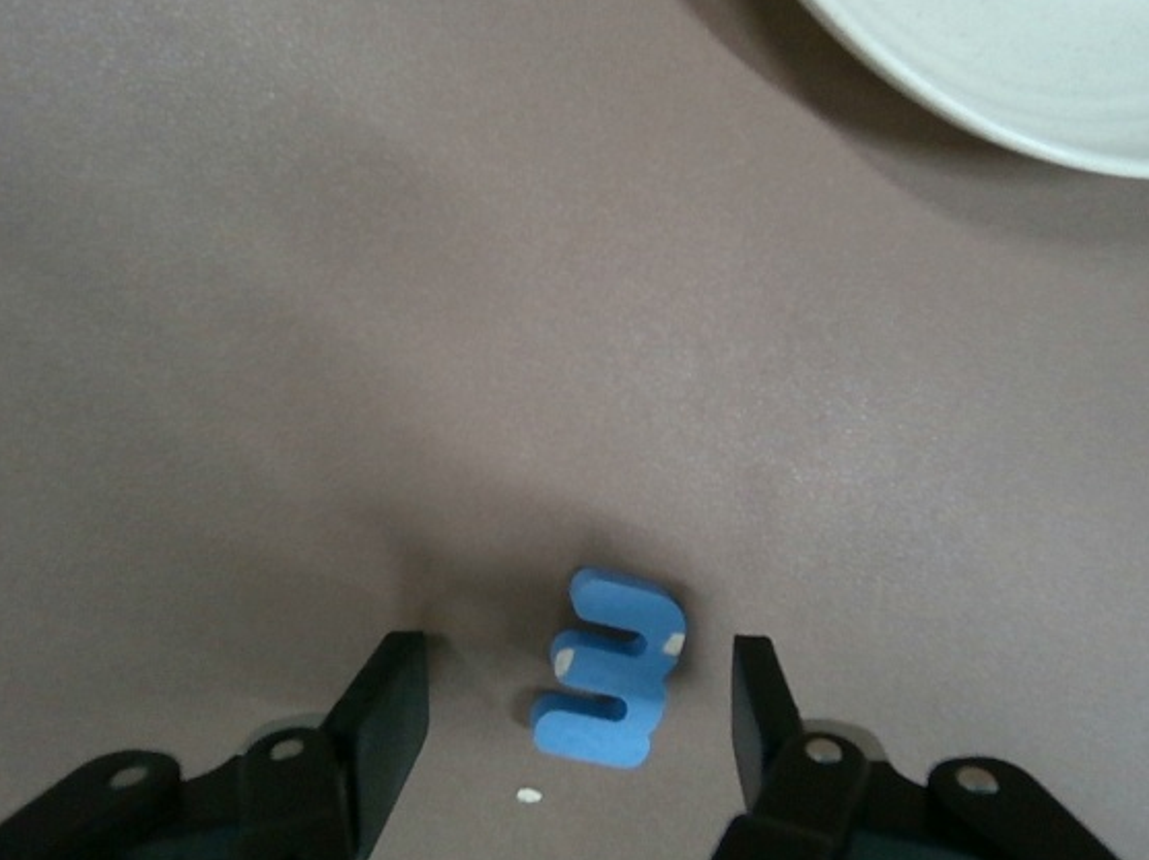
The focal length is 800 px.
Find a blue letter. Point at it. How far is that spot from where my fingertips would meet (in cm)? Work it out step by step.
Where the fingertips would meet: at (577, 700), depth ≈ 16.4 cm
Blue letter: at (611, 669), depth ≈ 15.5 cm
Ahead = object depth − fingertip depth = 15.5 − 16.4 = -0.9 cm
Right of the fingertips ≈ 0.7 cm
Down from the fingertips ≈ -1.0 cm
Distance = √(ahead² + right² + down²) = √((-0.9)² + 0.7² + (-1.0)²) = 1.5 cm
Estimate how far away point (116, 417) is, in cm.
14.2
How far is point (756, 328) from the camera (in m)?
0.16
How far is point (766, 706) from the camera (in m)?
0.13
